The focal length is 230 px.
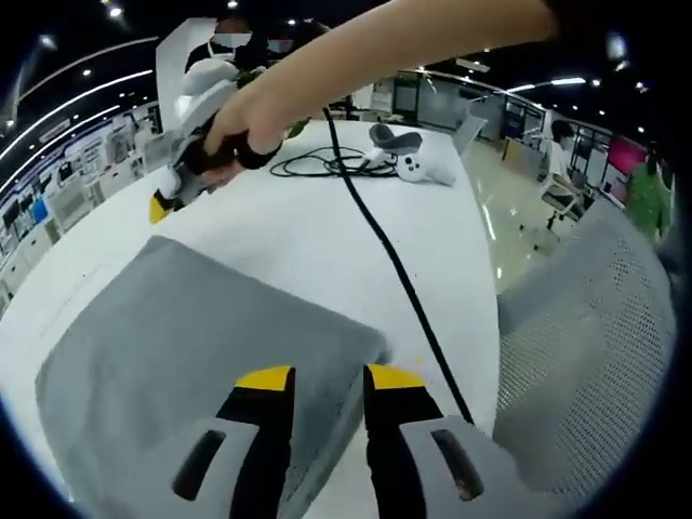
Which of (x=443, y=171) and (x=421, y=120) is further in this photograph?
(x=421, y=120)

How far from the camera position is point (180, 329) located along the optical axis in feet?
0.58

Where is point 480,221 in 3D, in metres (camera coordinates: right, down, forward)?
(0.247, -0.074, 0.345)

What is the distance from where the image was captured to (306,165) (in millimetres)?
525

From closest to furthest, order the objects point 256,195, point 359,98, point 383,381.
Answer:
point 383,381 → point 256,195 → point 359,98

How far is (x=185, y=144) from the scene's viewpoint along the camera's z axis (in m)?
0.16

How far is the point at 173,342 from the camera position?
6.49 inches

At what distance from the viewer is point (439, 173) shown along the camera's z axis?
1.445 feet

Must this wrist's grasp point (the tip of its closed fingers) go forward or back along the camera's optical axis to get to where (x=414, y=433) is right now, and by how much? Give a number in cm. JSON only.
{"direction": "back", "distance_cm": 6.9}

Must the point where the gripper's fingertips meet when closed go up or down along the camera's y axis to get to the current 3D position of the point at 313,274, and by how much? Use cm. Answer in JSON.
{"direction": "up", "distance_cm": 3.9}

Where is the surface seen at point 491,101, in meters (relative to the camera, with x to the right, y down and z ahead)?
(4.113, -4.395, 4.005)

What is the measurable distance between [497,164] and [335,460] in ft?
17.85

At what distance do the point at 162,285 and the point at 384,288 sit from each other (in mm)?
260

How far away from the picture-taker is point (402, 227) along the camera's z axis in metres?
0.32

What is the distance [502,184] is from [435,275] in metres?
4.07

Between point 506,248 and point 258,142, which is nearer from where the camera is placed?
point 258,142

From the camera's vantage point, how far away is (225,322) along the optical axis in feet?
0.62

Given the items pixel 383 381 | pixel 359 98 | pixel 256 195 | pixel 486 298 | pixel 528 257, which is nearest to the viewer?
pixel 383 381

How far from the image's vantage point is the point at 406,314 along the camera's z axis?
202mm

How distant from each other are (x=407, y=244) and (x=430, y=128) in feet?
21.06

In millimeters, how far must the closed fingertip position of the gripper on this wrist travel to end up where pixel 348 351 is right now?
54

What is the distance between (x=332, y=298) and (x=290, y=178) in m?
0.34

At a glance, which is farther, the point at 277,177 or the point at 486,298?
the point at 277,177

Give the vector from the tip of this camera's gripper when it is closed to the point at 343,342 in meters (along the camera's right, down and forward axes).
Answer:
(0.005, 0.014, 0.056)

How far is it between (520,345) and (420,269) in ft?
0.46

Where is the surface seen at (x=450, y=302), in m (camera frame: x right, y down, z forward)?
(0.112, 0.040, 0.212)

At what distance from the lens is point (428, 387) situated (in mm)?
147
